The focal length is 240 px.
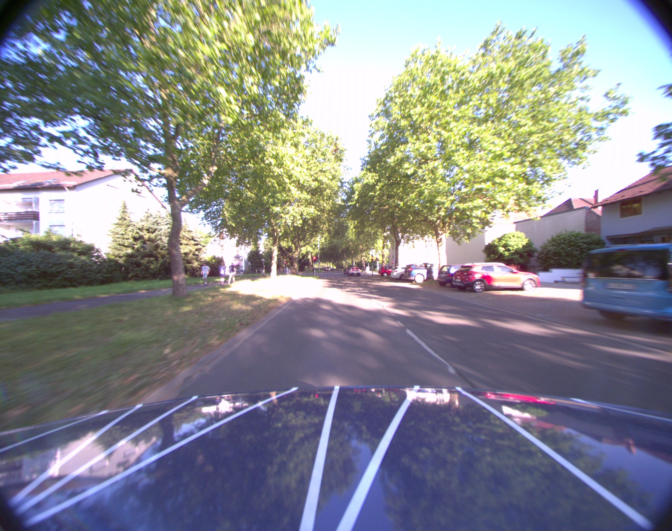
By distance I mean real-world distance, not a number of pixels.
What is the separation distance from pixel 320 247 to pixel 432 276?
50911 mm

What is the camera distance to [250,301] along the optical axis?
10.5 meters

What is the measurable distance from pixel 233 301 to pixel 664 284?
1221 cm

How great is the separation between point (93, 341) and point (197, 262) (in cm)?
3419

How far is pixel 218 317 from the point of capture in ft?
24.1

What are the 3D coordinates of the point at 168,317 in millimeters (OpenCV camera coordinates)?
(-5105, 1486, 7151)

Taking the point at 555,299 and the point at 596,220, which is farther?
the point at 596,220

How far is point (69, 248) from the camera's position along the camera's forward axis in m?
19.4

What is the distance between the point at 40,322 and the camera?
6.16 meters

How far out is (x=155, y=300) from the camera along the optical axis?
10.1m

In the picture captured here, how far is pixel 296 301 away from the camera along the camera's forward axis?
11.5 metres

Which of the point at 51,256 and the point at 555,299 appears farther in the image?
the point at 51,256

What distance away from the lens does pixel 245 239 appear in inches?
1364

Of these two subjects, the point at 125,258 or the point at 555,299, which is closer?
the point at 555,299

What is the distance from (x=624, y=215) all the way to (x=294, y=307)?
981 inches

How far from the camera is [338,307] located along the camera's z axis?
953 cm

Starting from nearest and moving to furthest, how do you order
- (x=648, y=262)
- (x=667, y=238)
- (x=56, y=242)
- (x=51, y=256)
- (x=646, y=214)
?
(x=648, y=262) < (x=667, y=238) < (x=646, y=214) < (x=51, y=256) < (x=56, y=242)

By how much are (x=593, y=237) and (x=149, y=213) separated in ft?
147

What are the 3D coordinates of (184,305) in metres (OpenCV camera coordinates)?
(-5.69, 1.39, 8.80)

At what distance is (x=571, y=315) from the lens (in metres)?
7.12

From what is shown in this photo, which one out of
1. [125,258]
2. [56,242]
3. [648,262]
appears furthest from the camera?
[125,258]

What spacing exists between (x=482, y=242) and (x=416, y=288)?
74.6 feet

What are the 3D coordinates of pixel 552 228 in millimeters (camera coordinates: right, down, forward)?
(21241, -3936, 23270)
